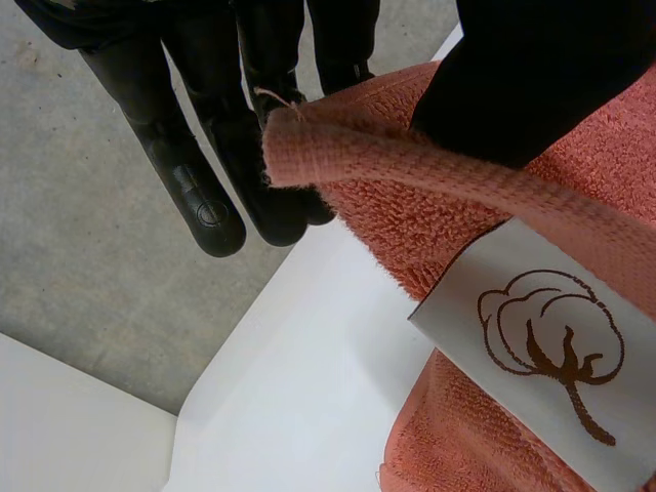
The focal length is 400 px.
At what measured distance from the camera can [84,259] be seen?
54.5 cm

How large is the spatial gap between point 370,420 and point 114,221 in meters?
0.463

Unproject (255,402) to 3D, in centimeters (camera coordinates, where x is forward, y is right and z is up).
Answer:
(39.0, -7.1, -14.8)

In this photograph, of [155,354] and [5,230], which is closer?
[5,230]

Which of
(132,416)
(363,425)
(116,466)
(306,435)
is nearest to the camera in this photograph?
(363,425)

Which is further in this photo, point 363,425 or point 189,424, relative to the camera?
point 189,424

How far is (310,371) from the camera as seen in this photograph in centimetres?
33.7

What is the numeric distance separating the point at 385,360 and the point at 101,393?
0.465 metres

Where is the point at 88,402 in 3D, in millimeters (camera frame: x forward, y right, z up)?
(515, -310, -198)

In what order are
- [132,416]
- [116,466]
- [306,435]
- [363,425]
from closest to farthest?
[363,425] → [306,435] → [116,466] → [132,416]

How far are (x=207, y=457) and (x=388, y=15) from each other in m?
0.626

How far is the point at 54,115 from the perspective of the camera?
503 millimetres

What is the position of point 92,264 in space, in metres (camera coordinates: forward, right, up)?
(0.549, -0.325, -0.021)

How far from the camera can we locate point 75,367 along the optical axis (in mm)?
568

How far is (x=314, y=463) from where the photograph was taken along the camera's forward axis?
0.847 feet

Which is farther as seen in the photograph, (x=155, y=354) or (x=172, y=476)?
(x=155, y=354)

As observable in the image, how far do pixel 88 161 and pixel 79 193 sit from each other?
0.144 feet

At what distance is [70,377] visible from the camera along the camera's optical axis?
1.746 ft

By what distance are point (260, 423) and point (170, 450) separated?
0.834 ft

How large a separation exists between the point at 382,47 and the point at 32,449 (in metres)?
0.663

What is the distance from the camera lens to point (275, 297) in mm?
543

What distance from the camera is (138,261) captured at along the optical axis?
56.4 centimetres

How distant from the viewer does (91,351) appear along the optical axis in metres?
0.571
